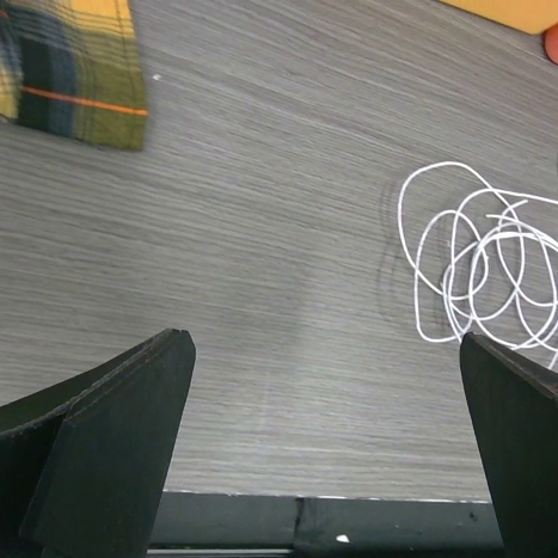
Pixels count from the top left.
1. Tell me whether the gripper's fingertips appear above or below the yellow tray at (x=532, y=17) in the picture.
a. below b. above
a
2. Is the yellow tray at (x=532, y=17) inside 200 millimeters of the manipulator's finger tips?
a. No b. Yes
a
